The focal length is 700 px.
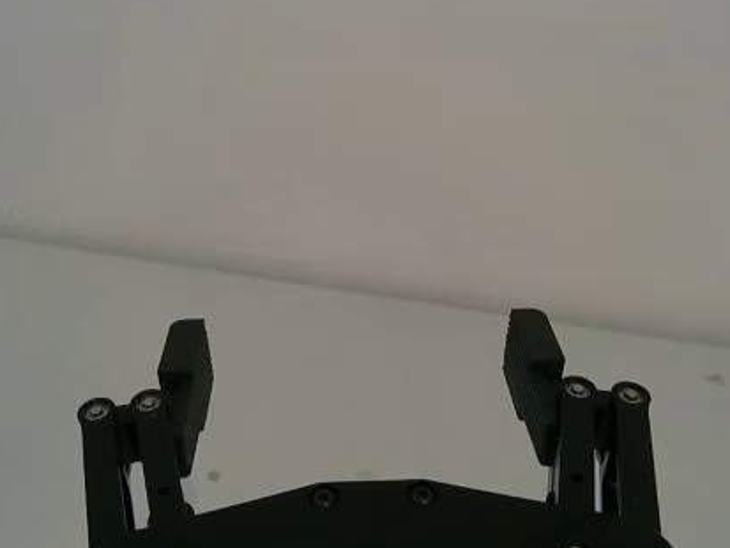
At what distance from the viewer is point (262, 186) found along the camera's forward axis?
1.486 ft

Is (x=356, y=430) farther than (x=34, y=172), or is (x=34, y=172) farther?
(x=34, y=172)

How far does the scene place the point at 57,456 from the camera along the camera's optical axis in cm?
30.9

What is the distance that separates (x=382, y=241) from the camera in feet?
1.47

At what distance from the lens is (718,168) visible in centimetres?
37.9

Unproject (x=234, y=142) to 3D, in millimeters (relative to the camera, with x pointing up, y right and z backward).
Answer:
(85, -84, -442)

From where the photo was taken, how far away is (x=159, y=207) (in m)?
0.48

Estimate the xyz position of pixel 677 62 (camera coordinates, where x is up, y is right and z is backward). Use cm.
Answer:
(10.8, 15.9, -35.7)

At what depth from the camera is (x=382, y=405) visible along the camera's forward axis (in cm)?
35.1

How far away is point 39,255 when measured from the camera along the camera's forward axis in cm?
45.8

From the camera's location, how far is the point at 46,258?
0.45 meters

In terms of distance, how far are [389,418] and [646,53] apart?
0.23m

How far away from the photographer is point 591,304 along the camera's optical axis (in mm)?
436

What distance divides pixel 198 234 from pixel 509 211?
0.705ft

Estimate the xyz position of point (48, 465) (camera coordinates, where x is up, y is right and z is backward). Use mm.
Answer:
(-86, -142, -305)

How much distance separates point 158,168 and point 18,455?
22.3 cm

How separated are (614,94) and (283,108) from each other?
0.19 metres

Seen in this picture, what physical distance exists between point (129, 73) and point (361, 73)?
0.512ft

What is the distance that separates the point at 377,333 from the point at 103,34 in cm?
25.6

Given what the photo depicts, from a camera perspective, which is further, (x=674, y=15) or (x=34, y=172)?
(x=34, y=172)
